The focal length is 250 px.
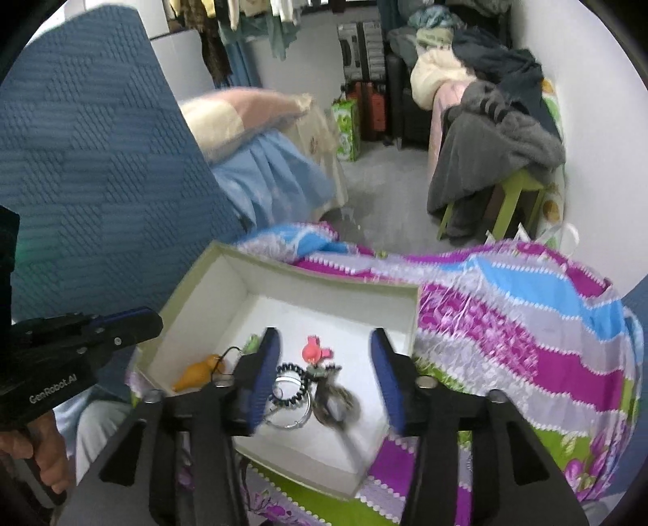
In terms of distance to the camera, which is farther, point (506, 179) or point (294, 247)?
point (506, 179)

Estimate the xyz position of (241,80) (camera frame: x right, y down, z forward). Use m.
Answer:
(-0.735, -1.740, 1.701)

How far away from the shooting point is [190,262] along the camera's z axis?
33.0 centimetres

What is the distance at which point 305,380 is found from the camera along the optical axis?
0.866 feet

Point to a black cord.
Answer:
(221,357)

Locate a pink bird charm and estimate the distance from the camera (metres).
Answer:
(314, 352), 0.281 metres

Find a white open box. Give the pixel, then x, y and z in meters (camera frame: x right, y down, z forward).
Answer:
[227, 300], at (-0.129, 0.041, 0.321)

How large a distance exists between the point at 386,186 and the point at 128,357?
1223 mm

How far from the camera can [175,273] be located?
310mm

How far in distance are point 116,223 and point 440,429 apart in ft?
1.099

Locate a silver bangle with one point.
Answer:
[290, 421]

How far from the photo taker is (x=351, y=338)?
0.290 meters

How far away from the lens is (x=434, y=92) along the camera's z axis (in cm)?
77.7

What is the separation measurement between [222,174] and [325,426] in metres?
0.397

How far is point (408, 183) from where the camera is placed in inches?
45.91

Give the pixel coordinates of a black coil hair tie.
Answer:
[290, 384]

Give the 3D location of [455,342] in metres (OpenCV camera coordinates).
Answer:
(0.154, 0.084, 0.250)

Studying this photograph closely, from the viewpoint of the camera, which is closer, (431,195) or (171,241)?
(171,241)

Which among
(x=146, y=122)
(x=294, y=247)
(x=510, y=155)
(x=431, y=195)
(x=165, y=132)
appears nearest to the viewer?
(x=146, y=122)

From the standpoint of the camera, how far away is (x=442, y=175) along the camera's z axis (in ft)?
2.376

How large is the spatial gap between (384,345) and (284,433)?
21.1cm

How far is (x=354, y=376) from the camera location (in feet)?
0.859
